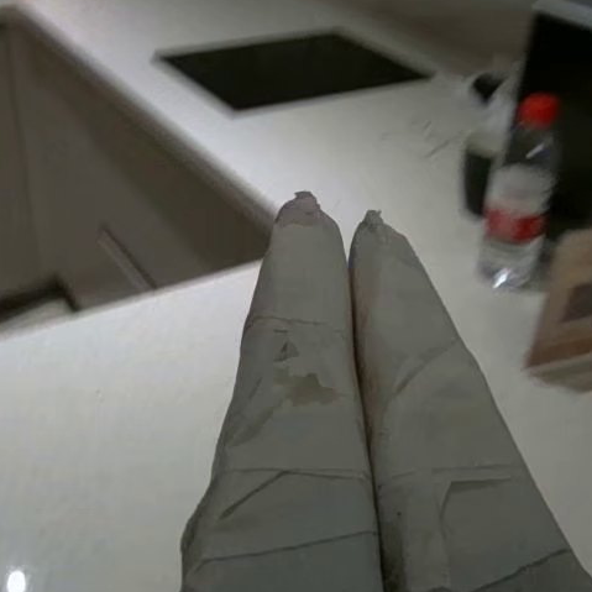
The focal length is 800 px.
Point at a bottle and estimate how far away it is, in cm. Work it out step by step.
Position in the image: (523, 178)
Edge pixels: (500, 287), (540, 94)
Apparent size = √((540 − 500)² + (287 − 94)²) = 197 px
Physical size ≈ 20.8 cm
Distance = focal length × physical size / apparent size = 800 × 20.8 / 197 = 84.5 cm
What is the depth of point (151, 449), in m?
0.65
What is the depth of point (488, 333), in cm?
80.8
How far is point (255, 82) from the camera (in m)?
1.36
